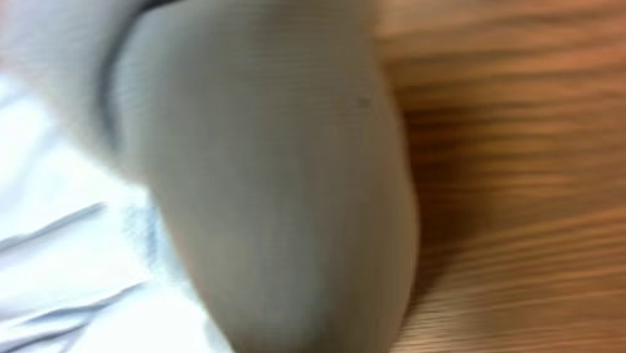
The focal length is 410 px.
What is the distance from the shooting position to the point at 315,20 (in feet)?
0.46

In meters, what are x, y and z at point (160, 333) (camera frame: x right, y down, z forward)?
(-0.073, 0.075, 0.196)

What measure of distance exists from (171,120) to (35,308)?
135mm

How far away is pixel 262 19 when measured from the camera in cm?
14.1

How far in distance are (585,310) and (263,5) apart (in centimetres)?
16.7

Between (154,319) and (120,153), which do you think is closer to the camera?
(120,153)

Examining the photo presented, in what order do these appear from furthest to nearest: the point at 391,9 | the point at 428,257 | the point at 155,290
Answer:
the point at 155,290, the point at 428,257, the point at 391,9

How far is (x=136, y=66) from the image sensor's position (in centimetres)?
15.4

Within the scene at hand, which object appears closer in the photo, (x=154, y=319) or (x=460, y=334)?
(x=460, y=334)

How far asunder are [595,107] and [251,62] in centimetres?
11.8

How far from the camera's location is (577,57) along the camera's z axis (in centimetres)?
13.1

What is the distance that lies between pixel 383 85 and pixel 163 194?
93 mm

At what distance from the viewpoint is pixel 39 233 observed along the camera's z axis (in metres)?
0.19

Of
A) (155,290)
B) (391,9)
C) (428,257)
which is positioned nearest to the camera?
(391,9)

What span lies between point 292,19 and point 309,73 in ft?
0.06

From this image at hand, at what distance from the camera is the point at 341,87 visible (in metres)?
0.14

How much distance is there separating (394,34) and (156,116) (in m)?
0.09

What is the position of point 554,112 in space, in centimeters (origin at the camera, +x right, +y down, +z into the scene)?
(8.3, -2.2, 13.7)

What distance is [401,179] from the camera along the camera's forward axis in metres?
0.15

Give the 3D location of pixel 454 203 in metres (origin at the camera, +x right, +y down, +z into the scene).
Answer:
(0.054, 0.010, 0.154)

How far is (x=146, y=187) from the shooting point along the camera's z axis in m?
0.17

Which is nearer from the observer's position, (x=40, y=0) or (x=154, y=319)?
(x=40, y=0)

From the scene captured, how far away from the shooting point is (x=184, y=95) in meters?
0.15
